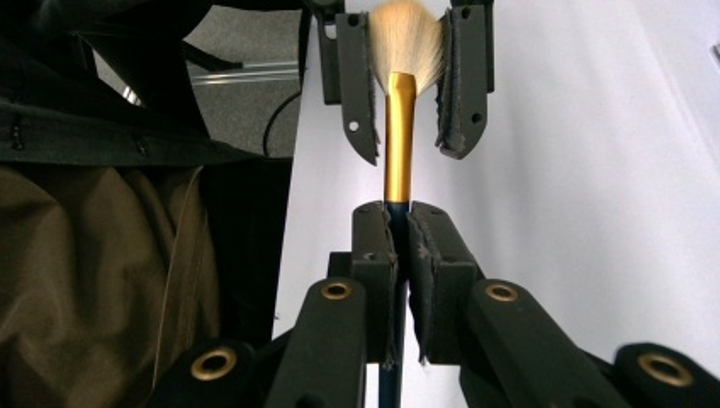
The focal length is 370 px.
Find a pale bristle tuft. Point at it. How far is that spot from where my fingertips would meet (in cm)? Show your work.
Where the fingertips would meet: pixel (388, 225), depth ≈ 11.2 cm
Pale bristle tuft: pixel (406, 29), depth ≈ 8.9 cm
Forward = object depth - fingertip depth = 8.9 - 11.2 = -2.3 cm
Right of the fingertips ≈ 0.3 cm
Down from the fingertips ≈ -4.9 cm
Total distance = √(forward² + right² + down²) = √((-2.3)² + 0.3² + (-4.9)²) = 5.4 cm
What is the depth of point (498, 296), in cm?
6.7
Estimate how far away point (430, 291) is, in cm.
7.2
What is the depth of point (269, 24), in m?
1.298
